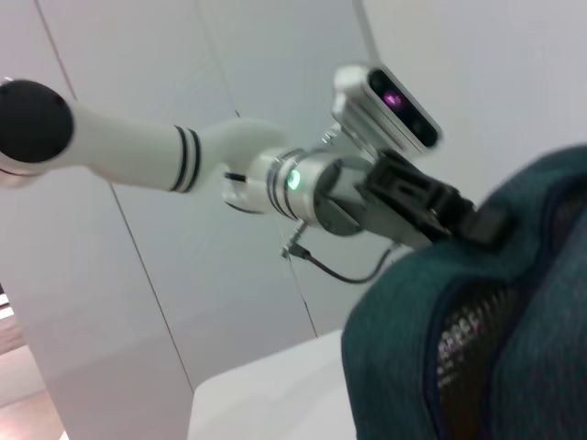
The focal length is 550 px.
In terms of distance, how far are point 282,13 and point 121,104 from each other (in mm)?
447

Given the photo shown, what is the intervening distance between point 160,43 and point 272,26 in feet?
0.89

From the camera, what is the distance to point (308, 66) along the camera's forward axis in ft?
4.45

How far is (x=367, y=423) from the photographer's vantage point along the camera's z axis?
0.733 feet

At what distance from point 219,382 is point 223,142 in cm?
35.2

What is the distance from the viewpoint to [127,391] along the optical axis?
1.54 metres

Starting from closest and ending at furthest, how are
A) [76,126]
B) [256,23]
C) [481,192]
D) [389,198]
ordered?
[389,198]
[76,126]
[481,192]
[256,23]

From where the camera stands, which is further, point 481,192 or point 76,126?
point 481,192

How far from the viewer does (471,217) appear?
26.5cm

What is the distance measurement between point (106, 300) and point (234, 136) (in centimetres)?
113.4

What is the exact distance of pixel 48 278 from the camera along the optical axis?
145.1 cm

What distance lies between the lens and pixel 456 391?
7.67 inches

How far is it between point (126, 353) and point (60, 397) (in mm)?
221

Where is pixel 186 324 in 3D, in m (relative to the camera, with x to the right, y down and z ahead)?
(-0.310, 0.278, 1.521)

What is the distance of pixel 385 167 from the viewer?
11.75 inches

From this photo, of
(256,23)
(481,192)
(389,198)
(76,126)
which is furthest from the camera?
(256,23)

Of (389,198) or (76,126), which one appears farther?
(76,126)

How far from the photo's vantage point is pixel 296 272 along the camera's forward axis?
1.49 m

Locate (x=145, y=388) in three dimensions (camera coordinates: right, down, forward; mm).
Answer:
(-425, 457, 1537)

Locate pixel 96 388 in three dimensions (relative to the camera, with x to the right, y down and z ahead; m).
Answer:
(-0.554, 0.453, 1.529)

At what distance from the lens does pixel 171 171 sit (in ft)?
1.49

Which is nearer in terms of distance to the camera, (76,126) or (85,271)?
(76,126)

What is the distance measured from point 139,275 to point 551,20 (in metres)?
1.14
